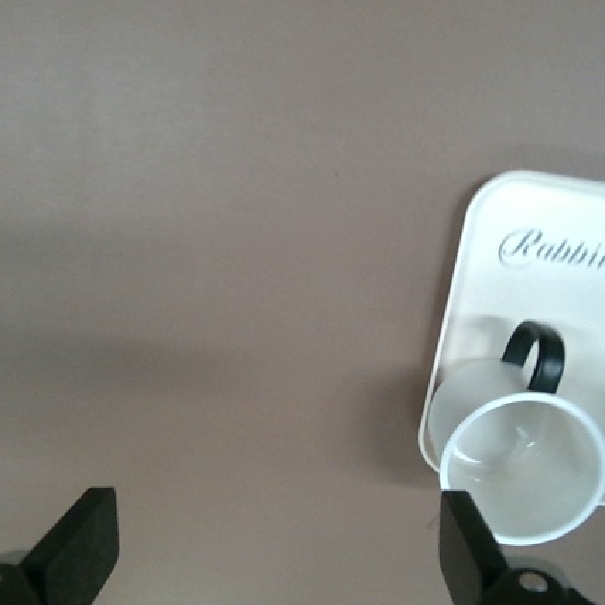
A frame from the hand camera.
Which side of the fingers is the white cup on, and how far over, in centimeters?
right 16.0

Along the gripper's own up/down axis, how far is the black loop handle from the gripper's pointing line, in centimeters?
up 2.6

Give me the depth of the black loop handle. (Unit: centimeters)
31.3

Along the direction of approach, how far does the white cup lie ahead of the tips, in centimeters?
23.3

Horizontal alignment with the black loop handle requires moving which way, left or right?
right

